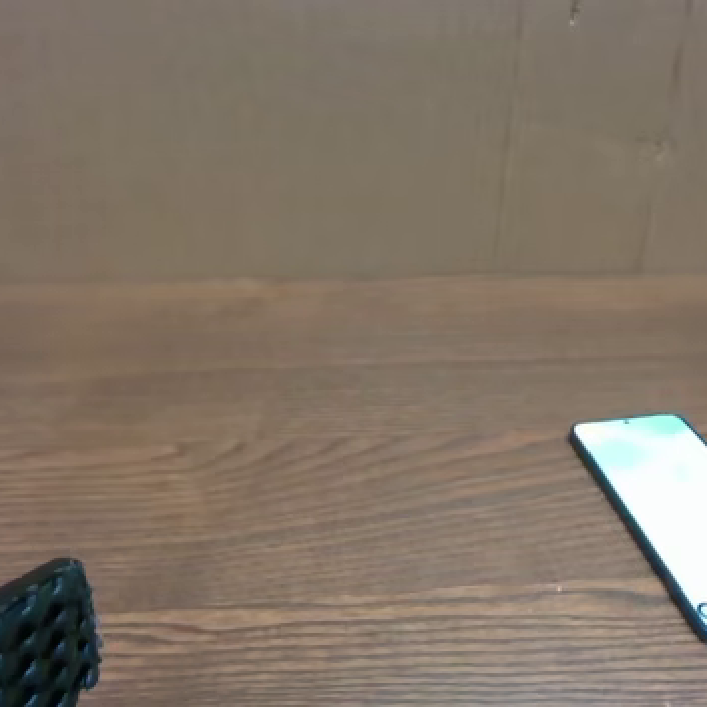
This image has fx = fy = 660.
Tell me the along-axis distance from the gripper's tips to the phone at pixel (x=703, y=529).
About 18.9 centimetres along the axis.

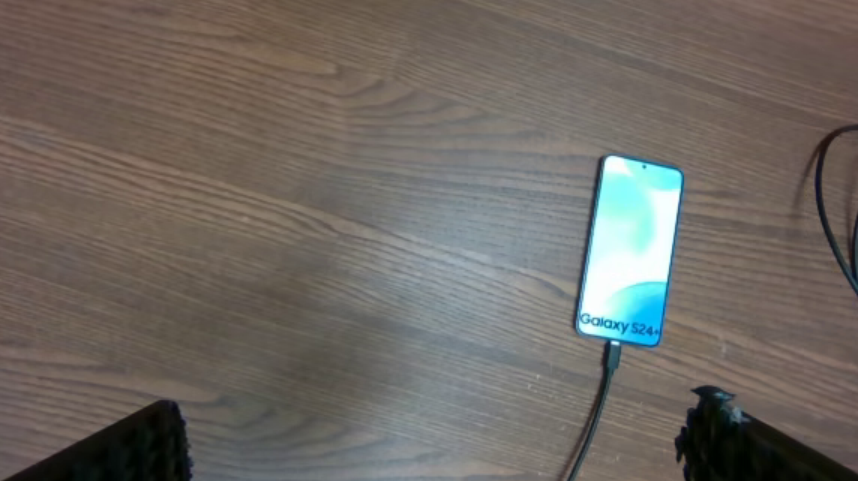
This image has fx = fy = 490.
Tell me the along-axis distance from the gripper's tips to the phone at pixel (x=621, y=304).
About 28.0 centimetres along the axis.

